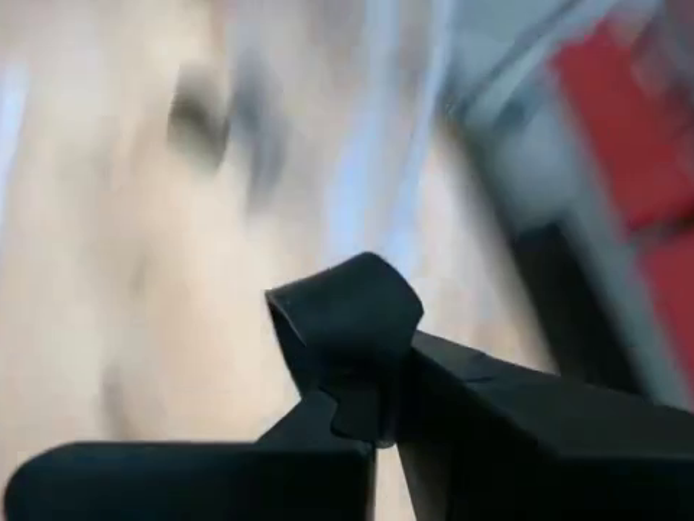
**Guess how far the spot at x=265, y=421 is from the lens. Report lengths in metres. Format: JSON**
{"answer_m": 0.299}

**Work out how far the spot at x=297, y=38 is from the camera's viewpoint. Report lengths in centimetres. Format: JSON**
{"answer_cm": 42.6}

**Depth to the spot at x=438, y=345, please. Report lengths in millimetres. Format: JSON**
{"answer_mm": 90}

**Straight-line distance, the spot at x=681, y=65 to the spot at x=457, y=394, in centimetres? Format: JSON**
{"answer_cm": 134.9}

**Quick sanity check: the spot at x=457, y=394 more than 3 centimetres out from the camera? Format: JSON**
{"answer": true}

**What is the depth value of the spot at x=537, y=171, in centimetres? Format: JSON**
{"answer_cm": 167.9}

